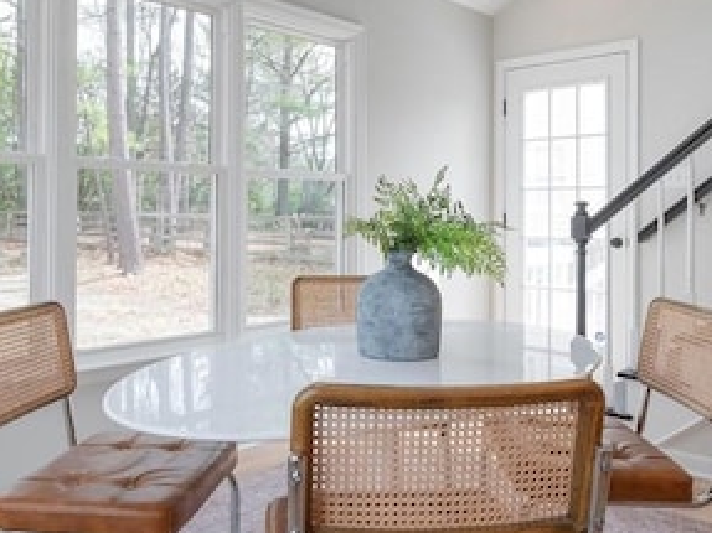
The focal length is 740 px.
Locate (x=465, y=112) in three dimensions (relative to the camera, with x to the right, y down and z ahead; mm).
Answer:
(654, -945, 4447)

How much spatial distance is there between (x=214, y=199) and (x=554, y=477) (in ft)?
7.70

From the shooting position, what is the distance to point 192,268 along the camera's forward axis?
319 cm

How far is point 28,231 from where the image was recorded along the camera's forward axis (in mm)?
2628

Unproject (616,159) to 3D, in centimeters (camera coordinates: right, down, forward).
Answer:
(144, -61, 415)

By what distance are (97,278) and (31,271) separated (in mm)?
265

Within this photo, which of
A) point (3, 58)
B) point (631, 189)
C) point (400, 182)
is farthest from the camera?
point (400, 182)

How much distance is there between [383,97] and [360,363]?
7.91 feet

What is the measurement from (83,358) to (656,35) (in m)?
3.31

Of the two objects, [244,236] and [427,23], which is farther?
[427,23]

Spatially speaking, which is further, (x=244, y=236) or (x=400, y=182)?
(x=400, y=182)

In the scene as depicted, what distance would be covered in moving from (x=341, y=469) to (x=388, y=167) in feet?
9.80

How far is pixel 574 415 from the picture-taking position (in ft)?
3.80

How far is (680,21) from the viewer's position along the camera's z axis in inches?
153

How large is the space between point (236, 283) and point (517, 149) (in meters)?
2.13

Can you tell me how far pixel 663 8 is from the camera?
3.93 metres

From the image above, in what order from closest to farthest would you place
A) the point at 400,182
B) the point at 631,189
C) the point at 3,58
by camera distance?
the point at 3,58 < the point at 631,189 < the point at 400,182

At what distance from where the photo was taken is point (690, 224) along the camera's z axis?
3191 millimetres

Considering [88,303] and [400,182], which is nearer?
[88,303]

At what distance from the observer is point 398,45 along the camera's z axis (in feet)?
13.1

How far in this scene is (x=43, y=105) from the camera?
2.58m

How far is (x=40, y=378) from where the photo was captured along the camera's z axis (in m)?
1.83

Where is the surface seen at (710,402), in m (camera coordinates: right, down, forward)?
(0.83, 0.31, 1.82)
